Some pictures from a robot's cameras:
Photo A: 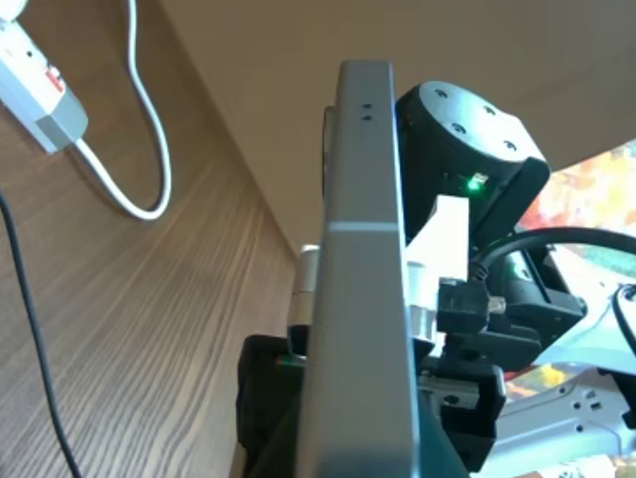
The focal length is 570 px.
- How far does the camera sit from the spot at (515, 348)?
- 28.5 centimetres.
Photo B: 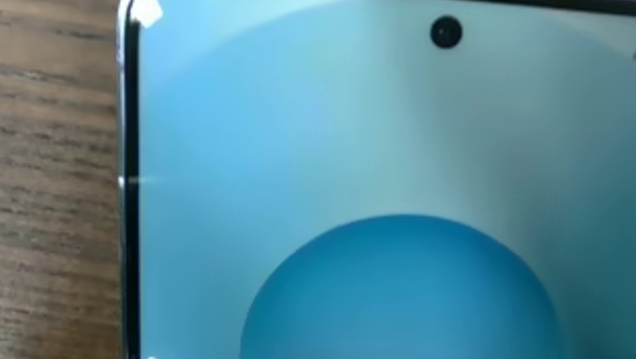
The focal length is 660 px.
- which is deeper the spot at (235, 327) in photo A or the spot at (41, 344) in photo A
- The spot at (235, 327) in photo A.
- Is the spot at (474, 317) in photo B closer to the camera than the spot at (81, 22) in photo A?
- Yes.
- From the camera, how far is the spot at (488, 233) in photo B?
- 7.9 centimetres.
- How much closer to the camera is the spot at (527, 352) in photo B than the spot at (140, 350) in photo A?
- 40.7 centimetres.
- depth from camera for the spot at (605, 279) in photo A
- 34.0 centimetres.
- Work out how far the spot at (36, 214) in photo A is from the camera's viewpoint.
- 43.2 centimetres.
